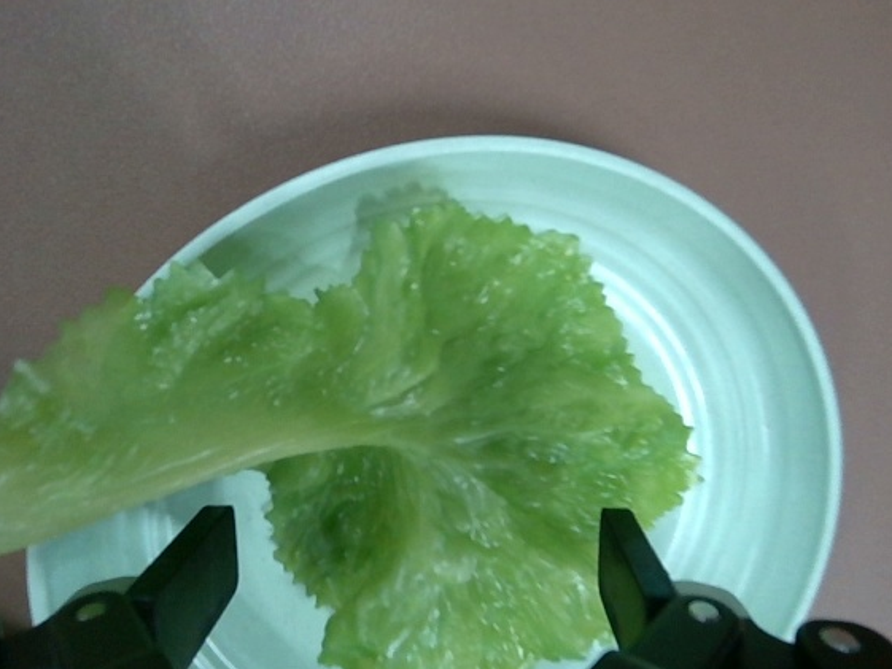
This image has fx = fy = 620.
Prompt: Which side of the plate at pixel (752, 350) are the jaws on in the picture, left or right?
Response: Left.

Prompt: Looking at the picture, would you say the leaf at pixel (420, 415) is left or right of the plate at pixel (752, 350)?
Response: Left.

